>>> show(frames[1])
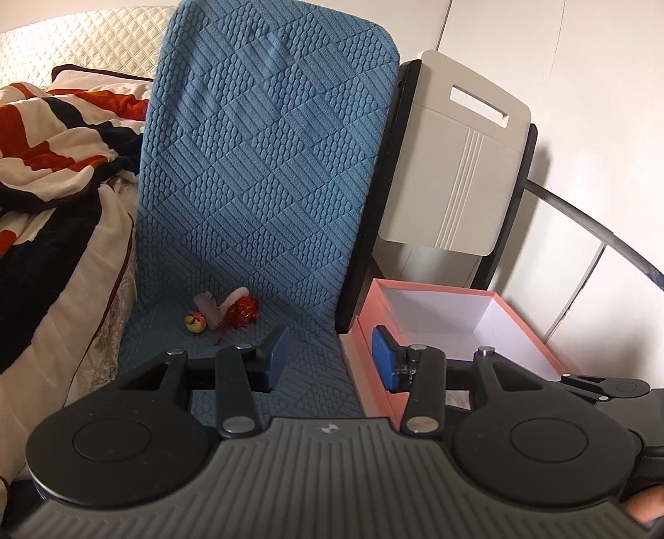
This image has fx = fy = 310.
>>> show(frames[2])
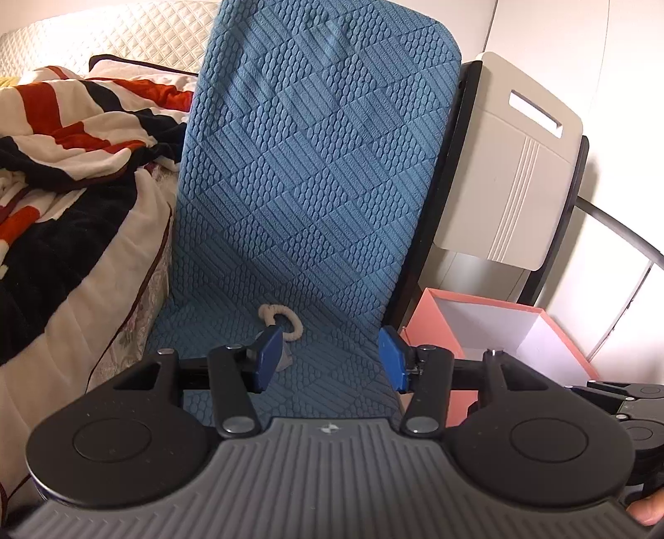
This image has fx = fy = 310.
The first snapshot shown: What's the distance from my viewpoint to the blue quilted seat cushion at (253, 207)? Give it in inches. 17.7 in
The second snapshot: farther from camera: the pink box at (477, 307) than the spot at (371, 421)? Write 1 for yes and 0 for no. 1
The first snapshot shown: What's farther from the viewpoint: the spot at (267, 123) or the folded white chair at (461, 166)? The folded white chair at (461, 166)
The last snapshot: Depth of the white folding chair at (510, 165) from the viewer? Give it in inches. 17.3 in
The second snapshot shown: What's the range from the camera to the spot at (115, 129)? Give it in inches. 17.3 in
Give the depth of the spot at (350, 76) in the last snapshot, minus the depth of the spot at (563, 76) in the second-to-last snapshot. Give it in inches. -6.5 in
